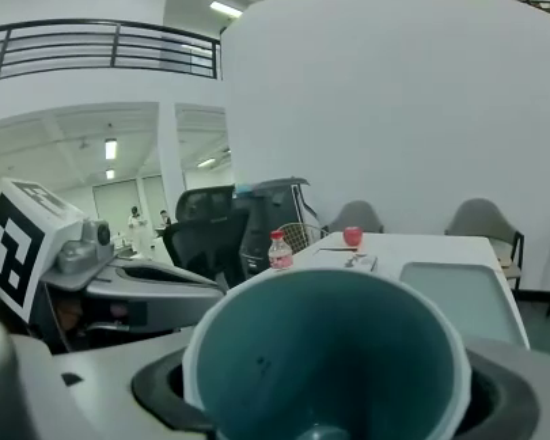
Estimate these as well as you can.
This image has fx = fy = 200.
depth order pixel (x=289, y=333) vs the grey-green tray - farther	the grey-green tray
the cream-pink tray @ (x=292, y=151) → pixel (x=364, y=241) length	no cream-pink tray visible
